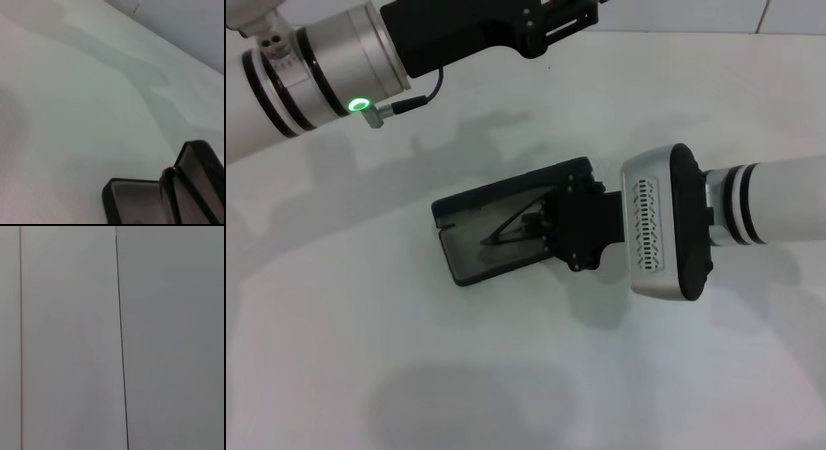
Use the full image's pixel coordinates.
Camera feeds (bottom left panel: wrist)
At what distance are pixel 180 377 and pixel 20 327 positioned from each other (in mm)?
429

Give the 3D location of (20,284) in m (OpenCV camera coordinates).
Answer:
(-0.127, -0.074, 0.505)

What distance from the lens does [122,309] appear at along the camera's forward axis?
33.50 inches

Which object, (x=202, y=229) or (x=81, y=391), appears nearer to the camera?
(x=81, y=391)

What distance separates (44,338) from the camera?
1.805ft

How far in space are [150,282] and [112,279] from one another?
0.090m

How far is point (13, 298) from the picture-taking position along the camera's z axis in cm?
48.8

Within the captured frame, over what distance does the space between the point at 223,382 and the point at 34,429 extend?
445 millimetres

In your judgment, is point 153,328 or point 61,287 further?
point 153,328

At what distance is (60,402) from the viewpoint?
57.4cm

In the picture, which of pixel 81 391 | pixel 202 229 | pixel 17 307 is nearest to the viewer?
pixel 17 307

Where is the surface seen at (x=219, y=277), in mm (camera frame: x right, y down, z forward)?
(233, -132, 798)

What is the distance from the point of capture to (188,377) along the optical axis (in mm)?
800

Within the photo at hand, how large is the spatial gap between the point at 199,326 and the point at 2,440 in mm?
513

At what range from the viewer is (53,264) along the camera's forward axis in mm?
598

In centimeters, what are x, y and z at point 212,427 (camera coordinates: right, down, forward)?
(21.3, 18.9, 77.0)

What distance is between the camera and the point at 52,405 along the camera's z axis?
0.551 m

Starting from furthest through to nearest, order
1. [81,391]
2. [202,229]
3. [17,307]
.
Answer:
[202,229] > [81,391] > [17,307]

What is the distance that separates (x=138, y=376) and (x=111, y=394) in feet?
0.319

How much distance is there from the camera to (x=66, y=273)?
2.073 feet

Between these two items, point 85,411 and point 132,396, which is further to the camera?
point 132,396

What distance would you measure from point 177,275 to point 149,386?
26.0 centimetres

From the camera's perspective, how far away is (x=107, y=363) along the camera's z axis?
2.487 ft
